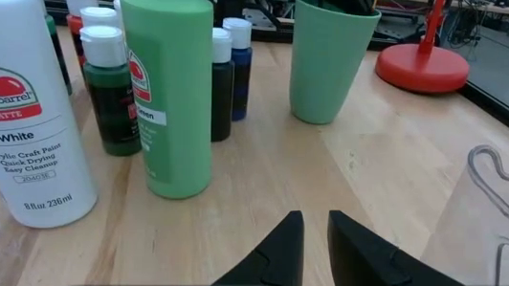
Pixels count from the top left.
Of the larger green bottle at pixel <165, 20> and the white bottle at pixel <30, 153>, which is farther away from the fingertips on the gripper?
Answer:
The white bottle
When the white bottle at pixel <30, 153> is moved over to the green cup, does it end up farther from the camera or closer to it?
Answer:
Farther
For a robot that picked up the white bottle at pixel <30, 153>, which way would it carry it to reach the green cup, left or right in the frame?
Answer:
Right
If the white bottle at pixel <30, 153> were slid to the green cup, which way would it move in the image, down or up?
Answer:
Up
